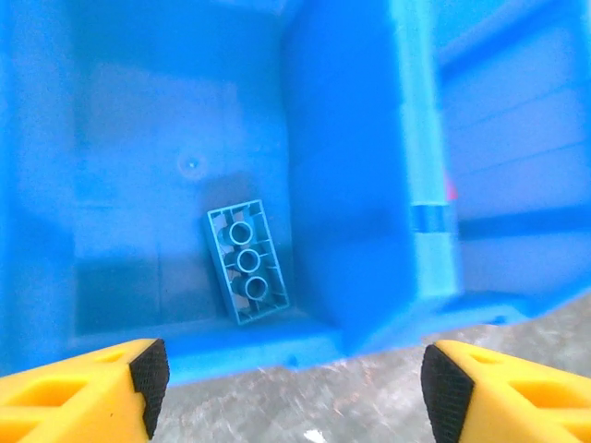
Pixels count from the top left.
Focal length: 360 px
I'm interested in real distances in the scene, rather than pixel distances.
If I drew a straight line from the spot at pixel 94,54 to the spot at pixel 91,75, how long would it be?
about 1.2 cm
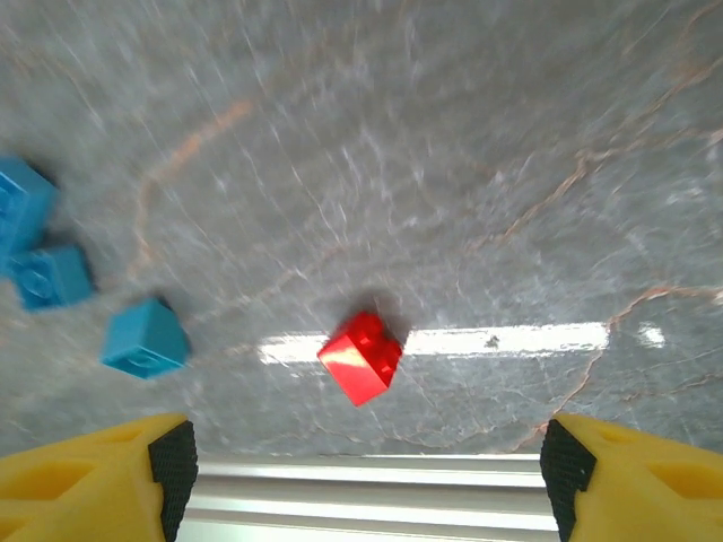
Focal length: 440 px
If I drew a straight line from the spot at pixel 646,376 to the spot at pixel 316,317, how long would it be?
about 15.8 cm
